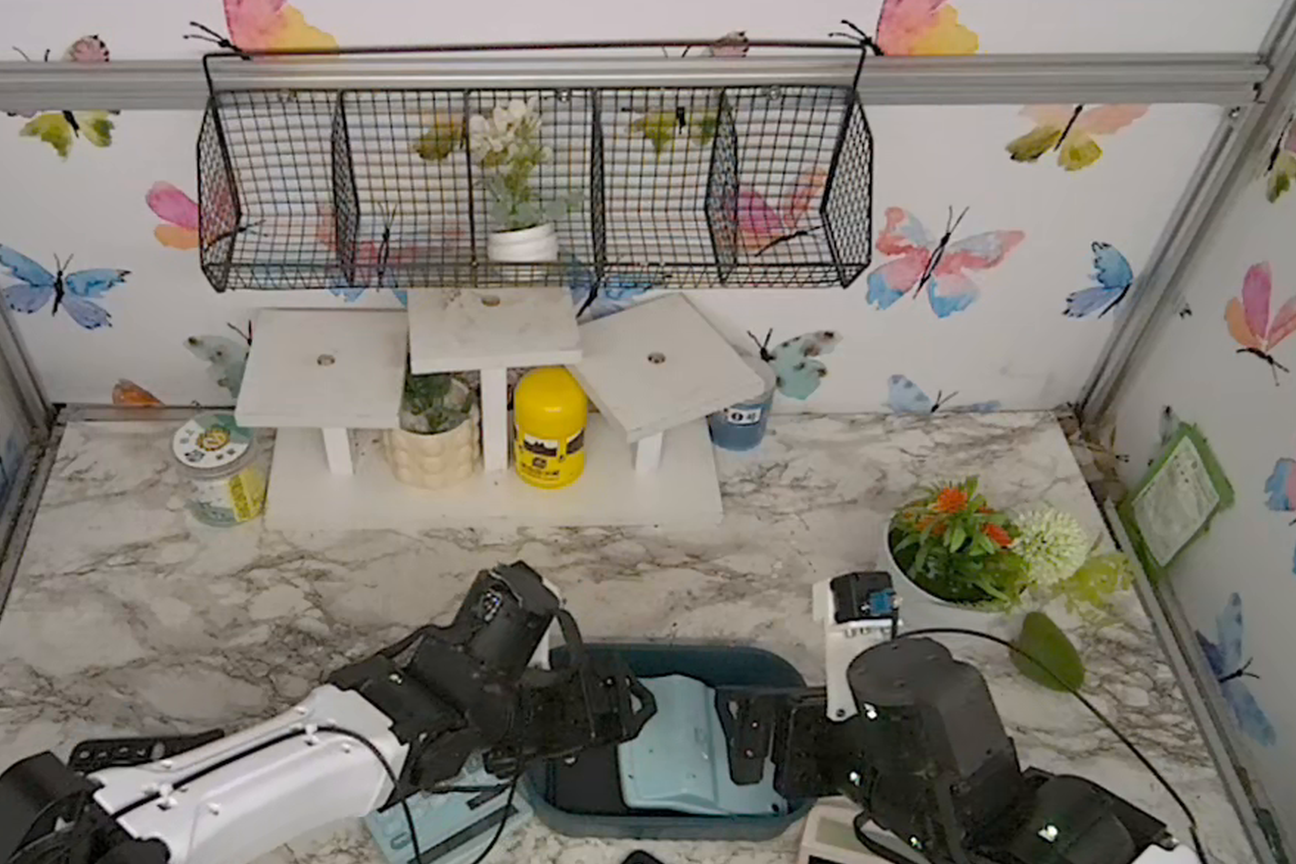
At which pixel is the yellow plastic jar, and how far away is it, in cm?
(550, 401), 107.7 cm
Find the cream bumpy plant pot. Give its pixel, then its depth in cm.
(438, 429), 113.1 cm
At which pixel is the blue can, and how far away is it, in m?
(734, 428), 1.179 m
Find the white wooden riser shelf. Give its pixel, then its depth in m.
(531, 412), 1.087 m
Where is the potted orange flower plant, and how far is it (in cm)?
(1032, 559), 91.9 cm
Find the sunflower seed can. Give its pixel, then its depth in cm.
(223, 463), 107.7 cm
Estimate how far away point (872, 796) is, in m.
0.654
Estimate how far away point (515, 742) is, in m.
0.745
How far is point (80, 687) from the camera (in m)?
1.020
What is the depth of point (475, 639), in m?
0.683
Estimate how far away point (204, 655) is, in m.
1.041
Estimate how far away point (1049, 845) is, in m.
0.555
